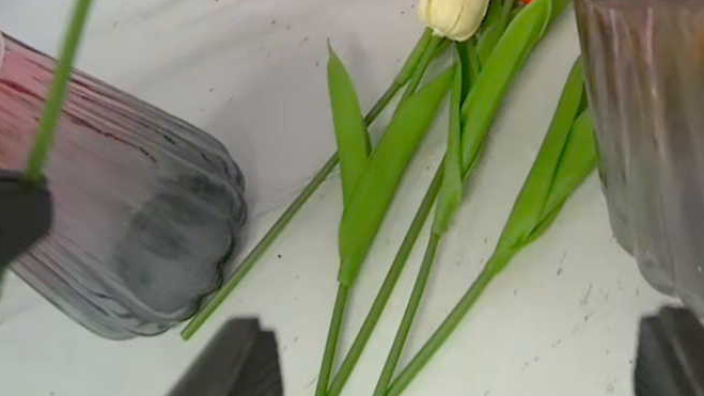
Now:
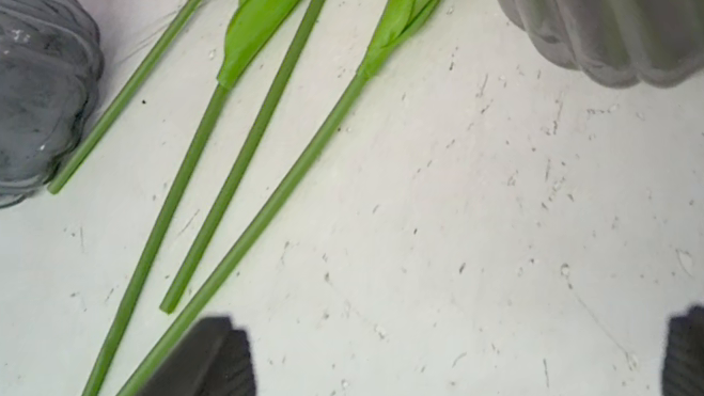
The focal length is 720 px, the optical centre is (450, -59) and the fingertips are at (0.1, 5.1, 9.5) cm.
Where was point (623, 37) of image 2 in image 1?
out of view
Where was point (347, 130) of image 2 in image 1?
[468, 318]
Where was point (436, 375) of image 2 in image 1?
out of view
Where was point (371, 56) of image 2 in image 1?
[498, 255]
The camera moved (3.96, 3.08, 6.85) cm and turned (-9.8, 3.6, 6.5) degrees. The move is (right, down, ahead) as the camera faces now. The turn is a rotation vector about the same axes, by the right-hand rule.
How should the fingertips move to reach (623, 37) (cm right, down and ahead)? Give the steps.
Match in image 1: out of view, so can't triangulate
Estimated depth ~ 19.9 cm
Right of the camera ~ 4.8 cm
Down from the camera ~ 2.5 cm
Offset = (right, down, depth) - fingertips = (4.8, 2.5, 19.9) - (0.1, 5.1, 9.5) = (4.7, -2.6, 10.4) cm
If I closed now, would that point be between the fingertips? no
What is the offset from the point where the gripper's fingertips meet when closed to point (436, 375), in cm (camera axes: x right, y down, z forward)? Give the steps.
Match in image 1: out of view, so can't triangulate
Estimated depth ~ 22.6 cm
Right of the camera ~ -0.4 cm
Down from the camera ~ 12.7 cm
Offset = (right, down, depth) - fingertips = (-0.4, 12.7, 22.6) - (0.1, 5.1, 9.5) = (-0.5, 7.6, 13.1) cm
If I closed now, would that point be between the fingertips? no
